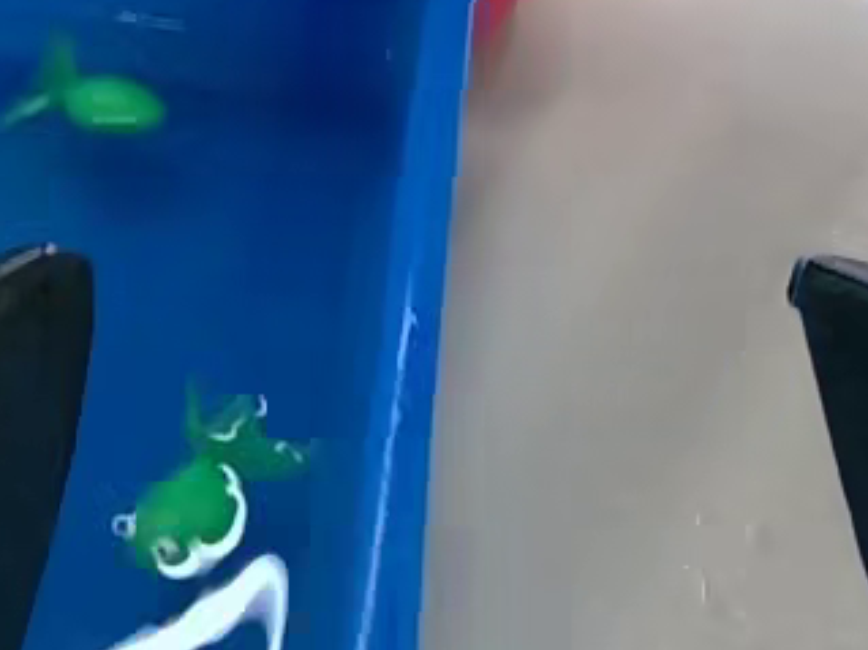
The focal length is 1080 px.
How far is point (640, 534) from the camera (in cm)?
23.9
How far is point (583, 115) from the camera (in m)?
0.34
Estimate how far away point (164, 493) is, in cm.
21.5
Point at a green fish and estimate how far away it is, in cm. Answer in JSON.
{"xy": [189, 523], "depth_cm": 21.3}
